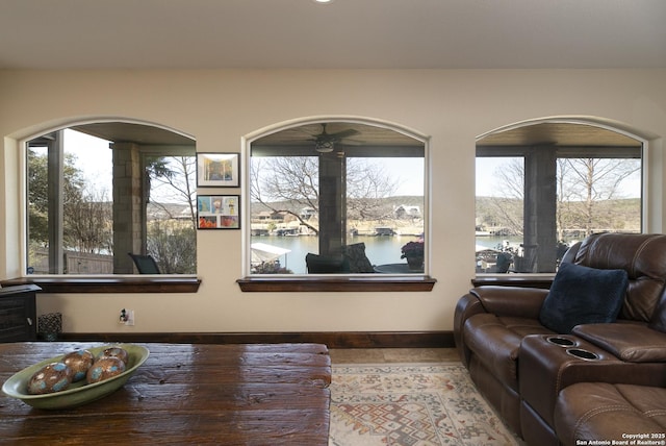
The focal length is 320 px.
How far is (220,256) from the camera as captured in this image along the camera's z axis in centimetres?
312

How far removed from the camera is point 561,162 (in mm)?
3369

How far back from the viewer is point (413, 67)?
3.04 metres

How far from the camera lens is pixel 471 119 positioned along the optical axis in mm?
3123

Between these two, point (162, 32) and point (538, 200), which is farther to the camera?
point (538, 200)

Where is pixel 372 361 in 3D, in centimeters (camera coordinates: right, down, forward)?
(34, 122, 285)

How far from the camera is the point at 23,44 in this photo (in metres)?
2.62

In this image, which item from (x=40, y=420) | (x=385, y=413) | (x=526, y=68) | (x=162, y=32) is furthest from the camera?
(x=526, y=68)

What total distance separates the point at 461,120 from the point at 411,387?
7.92ft

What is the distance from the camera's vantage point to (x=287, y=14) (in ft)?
7.34

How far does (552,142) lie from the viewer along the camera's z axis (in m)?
3.35

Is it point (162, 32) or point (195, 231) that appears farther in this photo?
point (195, 231)

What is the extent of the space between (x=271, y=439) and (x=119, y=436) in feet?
1.51

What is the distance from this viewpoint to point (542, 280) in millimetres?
3125

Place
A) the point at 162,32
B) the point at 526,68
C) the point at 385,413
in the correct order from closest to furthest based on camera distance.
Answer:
the point at 385,413 → the point at 162,32 → the point at 526,68

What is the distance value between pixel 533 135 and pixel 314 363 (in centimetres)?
324

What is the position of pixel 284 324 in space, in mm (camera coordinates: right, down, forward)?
(-469, 983, 3133)

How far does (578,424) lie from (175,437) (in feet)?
4.69

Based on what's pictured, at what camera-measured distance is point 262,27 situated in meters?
2.40

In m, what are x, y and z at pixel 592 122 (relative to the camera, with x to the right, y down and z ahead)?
(2.58, -1.00, 3.22)

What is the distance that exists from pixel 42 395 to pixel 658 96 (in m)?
4.87

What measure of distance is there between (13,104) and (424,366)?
449 centimetres

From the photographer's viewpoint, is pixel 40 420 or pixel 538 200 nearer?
pixel 40 420
